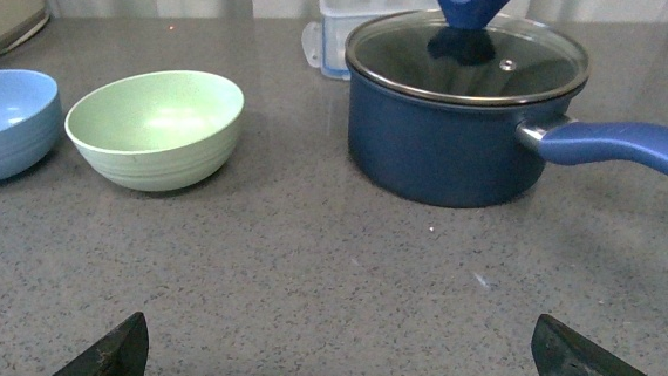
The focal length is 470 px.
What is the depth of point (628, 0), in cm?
62.3
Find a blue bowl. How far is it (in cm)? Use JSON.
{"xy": [2, 134], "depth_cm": 32.9}
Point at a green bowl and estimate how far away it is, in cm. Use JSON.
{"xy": [156, 132], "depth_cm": 40.5}
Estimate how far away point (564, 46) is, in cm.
32.4
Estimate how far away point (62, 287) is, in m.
0.286
